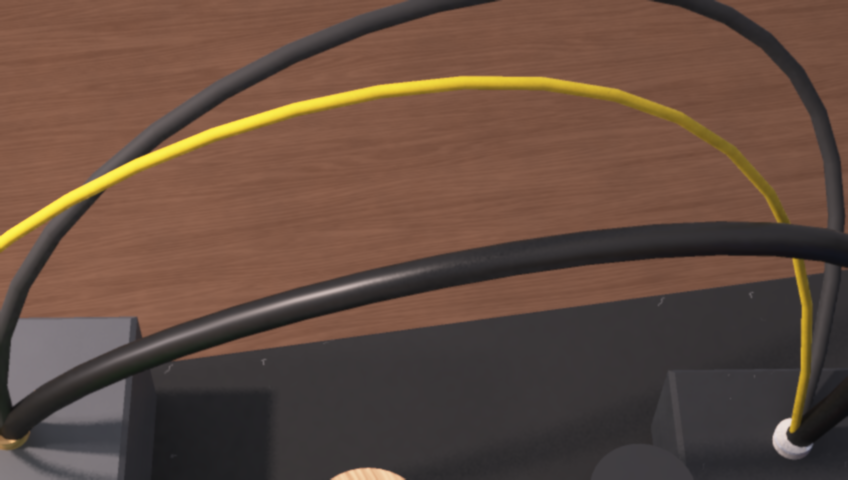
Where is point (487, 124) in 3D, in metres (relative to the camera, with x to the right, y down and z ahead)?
(0.063, -0.115, 1.618)

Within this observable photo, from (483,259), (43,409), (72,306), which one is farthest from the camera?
(72,306)

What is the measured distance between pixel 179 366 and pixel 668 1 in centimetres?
26.0

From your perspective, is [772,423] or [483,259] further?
[772,423]

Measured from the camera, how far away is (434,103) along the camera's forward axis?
163.1 centimetres

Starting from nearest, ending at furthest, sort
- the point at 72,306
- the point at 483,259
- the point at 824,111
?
the point at 483,259
the point at 824,111
the point at 72,306

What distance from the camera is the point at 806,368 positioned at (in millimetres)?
563

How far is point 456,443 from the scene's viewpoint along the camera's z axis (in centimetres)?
65.5

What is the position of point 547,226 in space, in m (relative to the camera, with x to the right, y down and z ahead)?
(0.118, -0.013, 1.552)

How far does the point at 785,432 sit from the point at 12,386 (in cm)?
28.2

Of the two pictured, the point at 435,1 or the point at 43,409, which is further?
the point at 43,409

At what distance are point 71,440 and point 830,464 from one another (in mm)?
275

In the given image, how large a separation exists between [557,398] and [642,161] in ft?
3.130

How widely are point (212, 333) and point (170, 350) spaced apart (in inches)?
0.66

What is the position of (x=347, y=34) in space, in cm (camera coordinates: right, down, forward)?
(-2.3, -6.2, 48.8)

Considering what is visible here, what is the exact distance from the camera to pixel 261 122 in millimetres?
418

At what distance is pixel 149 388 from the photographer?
0.639m

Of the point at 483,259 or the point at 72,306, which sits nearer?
the point at 483,259

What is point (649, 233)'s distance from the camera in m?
0.474

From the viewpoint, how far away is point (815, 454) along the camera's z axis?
1.965 feet

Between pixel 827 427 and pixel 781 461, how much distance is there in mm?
24

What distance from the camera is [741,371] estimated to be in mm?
618

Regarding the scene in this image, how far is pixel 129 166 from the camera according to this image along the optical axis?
1.391 feet
